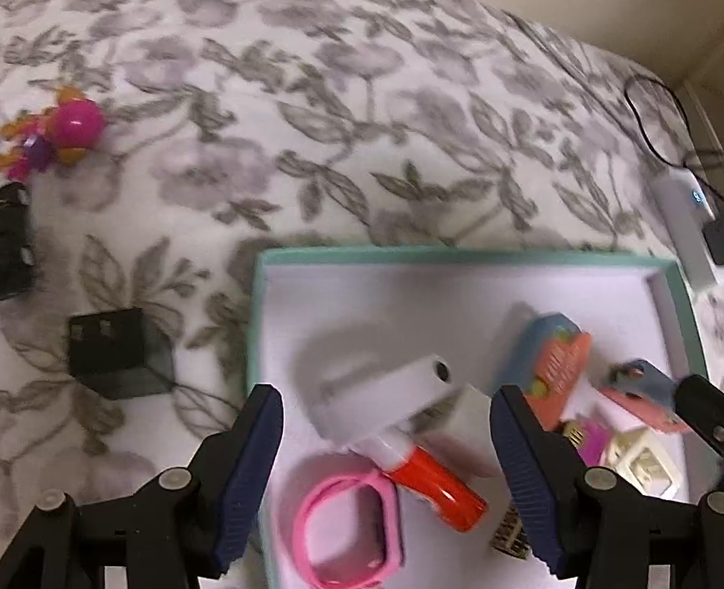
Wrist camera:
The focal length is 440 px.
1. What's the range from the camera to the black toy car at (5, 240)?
18.3 cm from the camera.
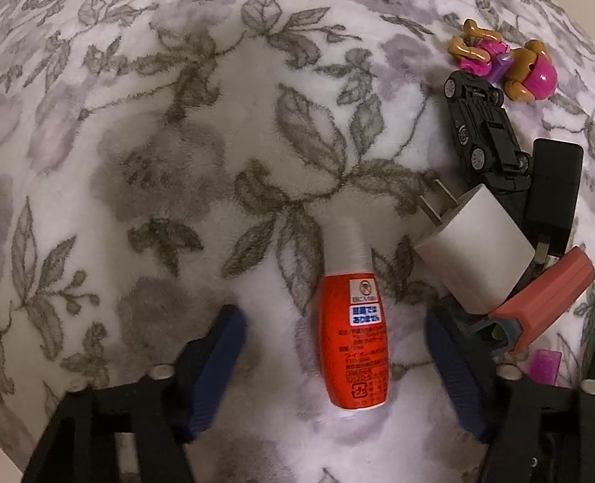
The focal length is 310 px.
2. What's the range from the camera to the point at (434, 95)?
15.3 cm from the camera.
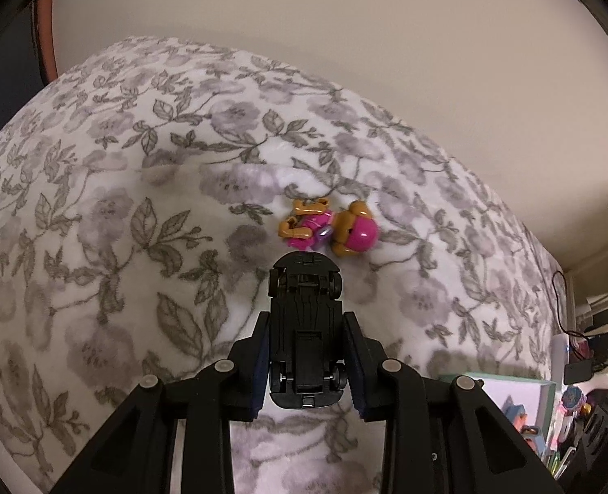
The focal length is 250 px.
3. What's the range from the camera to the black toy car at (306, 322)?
10.6 cm from the camera.
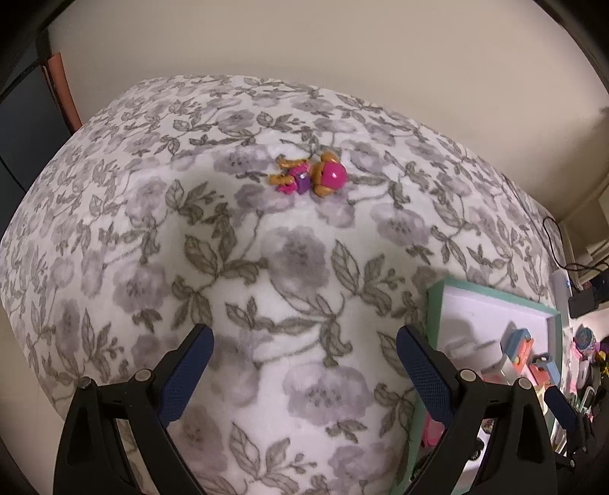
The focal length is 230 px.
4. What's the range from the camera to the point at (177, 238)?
22.2 cm from the camera.
